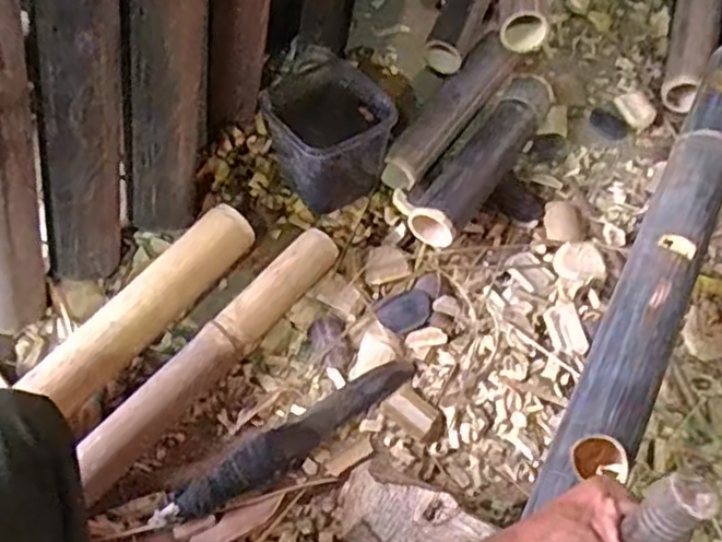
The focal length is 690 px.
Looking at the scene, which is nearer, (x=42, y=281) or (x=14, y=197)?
(x=14, y=197)

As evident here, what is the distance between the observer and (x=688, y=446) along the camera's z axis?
68.9 centimetres

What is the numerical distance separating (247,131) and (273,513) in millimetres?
435

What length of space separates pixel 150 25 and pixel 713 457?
2.190ft

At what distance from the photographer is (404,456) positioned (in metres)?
0.67

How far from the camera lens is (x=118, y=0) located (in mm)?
573

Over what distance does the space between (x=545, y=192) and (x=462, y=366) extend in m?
0.24

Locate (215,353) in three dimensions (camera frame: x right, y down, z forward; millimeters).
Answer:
(-136, 77, 647)

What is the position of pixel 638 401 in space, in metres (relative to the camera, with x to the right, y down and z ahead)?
(0.237, 0.112, 0.599)

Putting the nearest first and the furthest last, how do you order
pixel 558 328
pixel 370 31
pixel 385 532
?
pixel 385 532 < pixel 558 328 < pixel 370 31

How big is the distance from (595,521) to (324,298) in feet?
1.31

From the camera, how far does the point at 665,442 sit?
68.9 centimetres

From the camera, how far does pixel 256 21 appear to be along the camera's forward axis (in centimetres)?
75.1

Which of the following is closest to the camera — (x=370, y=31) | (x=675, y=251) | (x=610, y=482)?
(x=610, y=482)

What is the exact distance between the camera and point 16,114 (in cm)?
56.3

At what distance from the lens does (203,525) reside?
614 millimetres

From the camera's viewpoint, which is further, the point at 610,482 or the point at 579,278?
the point at 579,278

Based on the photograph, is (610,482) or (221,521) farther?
(221,521)

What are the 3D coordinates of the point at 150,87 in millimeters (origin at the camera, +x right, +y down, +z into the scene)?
(-198, -172, 646)

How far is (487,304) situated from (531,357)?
0.236ft

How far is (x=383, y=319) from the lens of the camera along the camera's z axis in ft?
2.38

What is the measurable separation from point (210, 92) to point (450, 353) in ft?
1.29

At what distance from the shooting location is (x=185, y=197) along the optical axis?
714mm
